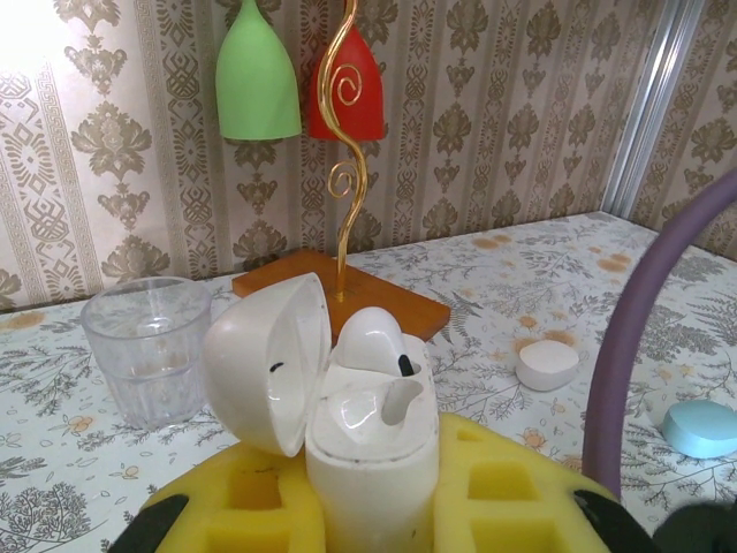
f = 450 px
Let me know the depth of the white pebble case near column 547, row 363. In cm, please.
39.2 cm.
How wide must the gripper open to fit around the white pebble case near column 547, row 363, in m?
0.052 m.
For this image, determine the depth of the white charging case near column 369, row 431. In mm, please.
65 mm.
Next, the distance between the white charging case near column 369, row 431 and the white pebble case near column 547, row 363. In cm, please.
36.5 cm.
